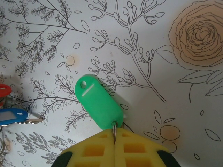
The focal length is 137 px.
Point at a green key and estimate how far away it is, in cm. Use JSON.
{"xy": [99, 104], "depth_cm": 10.1}
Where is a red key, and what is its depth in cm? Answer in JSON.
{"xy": [3, 91], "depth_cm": 12.8}
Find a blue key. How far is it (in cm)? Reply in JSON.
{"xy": [12, 116], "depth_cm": 12.3}
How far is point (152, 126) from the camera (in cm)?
9.5
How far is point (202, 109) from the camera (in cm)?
8.3
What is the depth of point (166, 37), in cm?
8.6
